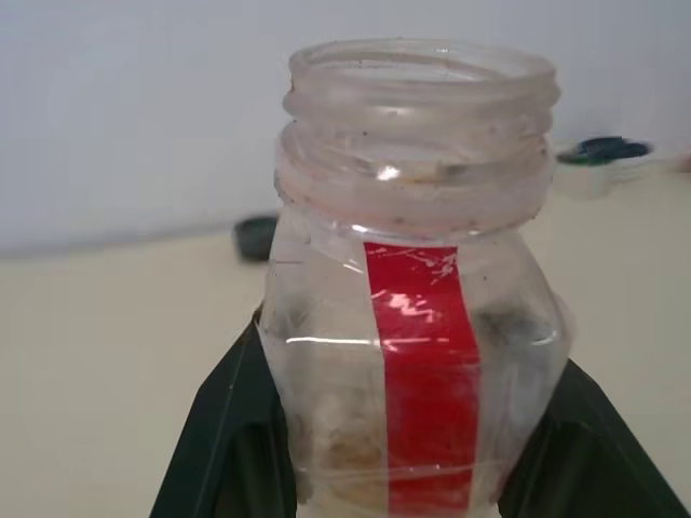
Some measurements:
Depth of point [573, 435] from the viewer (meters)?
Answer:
The camera is 0.062 meters from point [573, 435].
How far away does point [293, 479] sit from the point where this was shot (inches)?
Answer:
That's 2.7 inches.
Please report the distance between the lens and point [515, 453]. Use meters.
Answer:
It's 0.065 meters away.
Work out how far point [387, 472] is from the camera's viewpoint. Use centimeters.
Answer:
Its depth is about 6.5 centimeters.
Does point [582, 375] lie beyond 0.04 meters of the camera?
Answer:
yes
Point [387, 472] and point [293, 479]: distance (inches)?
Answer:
The distance is about 0.6 inches.
